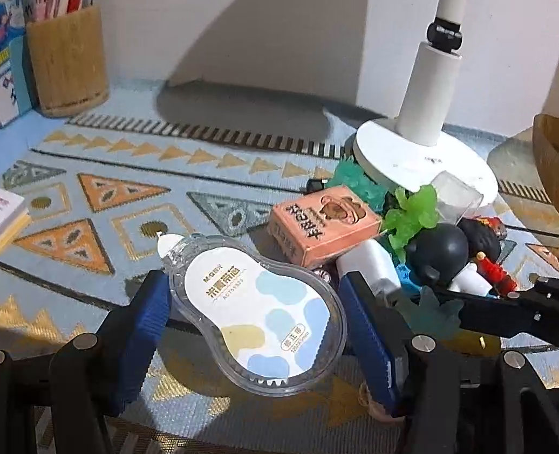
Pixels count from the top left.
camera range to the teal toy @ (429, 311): 6.0 inches
